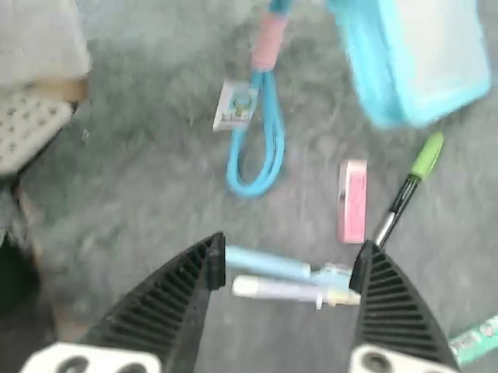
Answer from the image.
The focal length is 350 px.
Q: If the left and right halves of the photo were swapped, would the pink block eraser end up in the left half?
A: yes
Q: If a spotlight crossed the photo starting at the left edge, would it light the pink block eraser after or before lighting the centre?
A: after
